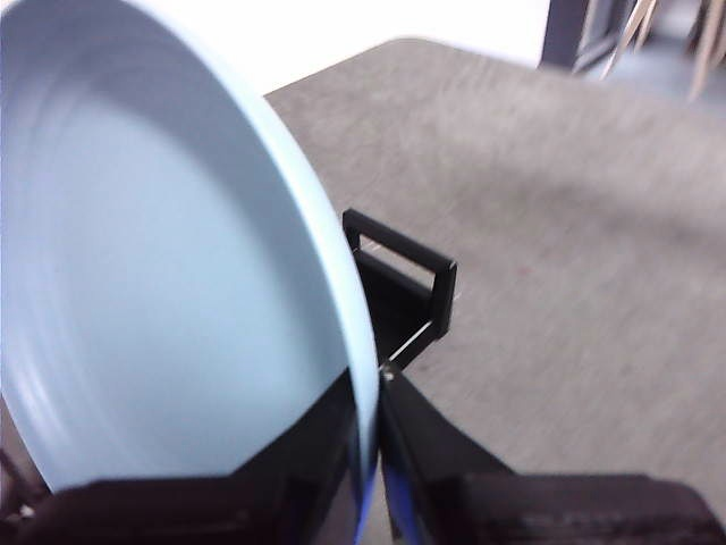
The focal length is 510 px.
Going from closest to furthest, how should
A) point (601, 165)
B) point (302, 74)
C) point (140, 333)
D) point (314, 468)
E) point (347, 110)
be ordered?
point (314, 468), point (140, 333), point (601, 165), point (347, 110), point (302, 74)

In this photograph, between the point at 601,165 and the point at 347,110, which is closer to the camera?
the point at 601,165

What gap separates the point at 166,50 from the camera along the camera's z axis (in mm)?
132

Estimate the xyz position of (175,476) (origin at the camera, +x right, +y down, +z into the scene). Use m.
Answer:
(-0.071, 0.073, 0.187)

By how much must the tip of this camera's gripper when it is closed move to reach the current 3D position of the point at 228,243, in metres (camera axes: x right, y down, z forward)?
(-0.042, -0.036, 0.017)

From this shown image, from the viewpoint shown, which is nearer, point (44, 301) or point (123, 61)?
point (123, 61)

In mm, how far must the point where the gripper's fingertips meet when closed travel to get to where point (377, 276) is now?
335

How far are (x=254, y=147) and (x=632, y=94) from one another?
33.12 inches

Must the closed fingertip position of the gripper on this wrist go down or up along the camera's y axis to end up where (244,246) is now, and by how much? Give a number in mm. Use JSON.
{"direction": "up", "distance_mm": 34}

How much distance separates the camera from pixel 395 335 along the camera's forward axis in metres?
0.445

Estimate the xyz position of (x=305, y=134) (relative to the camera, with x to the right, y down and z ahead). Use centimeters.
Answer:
(-9.5, -20.0, 74.1)

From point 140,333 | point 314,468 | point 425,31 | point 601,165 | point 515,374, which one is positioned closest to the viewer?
point 314,468

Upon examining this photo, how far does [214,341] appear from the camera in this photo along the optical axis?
0.163 metres

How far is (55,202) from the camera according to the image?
18.4 cm

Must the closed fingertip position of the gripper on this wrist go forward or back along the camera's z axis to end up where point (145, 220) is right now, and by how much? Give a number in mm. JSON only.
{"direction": "forward", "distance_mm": 33}

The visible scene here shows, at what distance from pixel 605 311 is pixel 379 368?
0.412 metres

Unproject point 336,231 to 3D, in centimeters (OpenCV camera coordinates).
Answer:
(-0.7, -0.9, 10.7)

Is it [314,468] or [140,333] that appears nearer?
[314,468]

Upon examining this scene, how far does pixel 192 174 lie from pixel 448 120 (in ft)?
2.166

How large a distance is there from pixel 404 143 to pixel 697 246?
37.4 centimetres

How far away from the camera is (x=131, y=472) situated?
196 millimetres

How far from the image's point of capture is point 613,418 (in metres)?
0.393

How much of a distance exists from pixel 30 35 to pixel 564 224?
0.527 metres

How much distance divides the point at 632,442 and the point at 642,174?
391 mm

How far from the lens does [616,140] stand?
0.708m

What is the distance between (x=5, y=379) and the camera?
203 millimetres

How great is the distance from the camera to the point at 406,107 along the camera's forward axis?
2.602 feet
